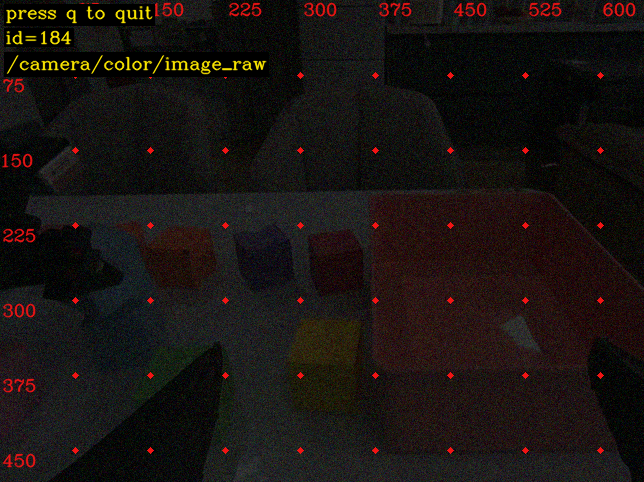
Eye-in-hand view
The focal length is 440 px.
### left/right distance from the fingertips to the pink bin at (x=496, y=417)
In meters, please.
0.103 m right

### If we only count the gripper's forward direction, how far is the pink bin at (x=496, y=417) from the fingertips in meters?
around 0.155 m

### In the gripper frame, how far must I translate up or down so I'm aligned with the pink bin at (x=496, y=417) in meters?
0.209 m down

